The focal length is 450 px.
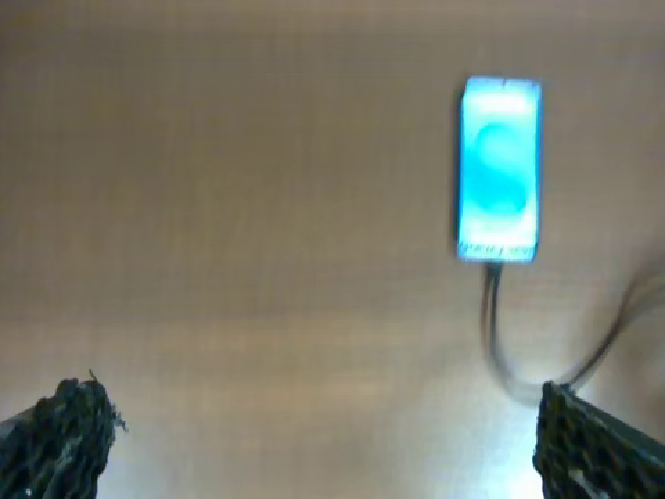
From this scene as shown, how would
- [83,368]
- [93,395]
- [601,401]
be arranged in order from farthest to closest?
[601,401]
[83,368]
[93,395]

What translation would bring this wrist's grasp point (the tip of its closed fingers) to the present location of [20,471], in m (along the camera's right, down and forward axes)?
(-0.046, 0.000, -0.028)

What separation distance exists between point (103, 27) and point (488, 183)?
0.377 m

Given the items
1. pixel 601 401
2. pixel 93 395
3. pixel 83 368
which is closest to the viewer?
pixel 93 395

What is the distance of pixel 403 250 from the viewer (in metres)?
0.411

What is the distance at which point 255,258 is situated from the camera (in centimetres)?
40.1

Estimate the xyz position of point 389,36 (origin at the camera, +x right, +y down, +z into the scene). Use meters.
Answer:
(0.054, -0.201, 0.423)

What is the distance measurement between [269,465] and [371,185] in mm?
264

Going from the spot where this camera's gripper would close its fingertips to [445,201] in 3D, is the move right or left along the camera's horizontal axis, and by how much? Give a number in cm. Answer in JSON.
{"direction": "right", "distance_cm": 10.5}

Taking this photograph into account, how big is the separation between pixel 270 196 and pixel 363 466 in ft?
0.833

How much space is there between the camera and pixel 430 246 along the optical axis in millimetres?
413

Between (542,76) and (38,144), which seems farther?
(542,76)

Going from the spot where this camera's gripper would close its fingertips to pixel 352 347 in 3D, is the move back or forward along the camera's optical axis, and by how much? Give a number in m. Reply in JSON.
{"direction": "forward", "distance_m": 0.307}

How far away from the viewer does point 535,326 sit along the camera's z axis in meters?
0.416

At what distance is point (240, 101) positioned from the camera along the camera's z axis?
0.409 m

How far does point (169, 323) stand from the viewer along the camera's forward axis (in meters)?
0.391

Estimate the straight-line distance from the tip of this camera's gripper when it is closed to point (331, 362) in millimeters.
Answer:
312

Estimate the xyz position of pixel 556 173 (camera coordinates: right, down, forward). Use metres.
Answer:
(0.213, -0.072, 0.427)

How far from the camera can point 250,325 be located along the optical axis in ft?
1.301

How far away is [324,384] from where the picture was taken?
398mm

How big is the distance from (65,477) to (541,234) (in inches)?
16.66

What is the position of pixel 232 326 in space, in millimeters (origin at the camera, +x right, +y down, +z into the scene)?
(-88, 68, 395)

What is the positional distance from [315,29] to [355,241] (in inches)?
7.93

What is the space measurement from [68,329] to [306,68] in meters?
0.313

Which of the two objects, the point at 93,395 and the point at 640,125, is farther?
the point at 640,125

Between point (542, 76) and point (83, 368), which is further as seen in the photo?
point (542, 76)

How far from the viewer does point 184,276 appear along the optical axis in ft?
1.296
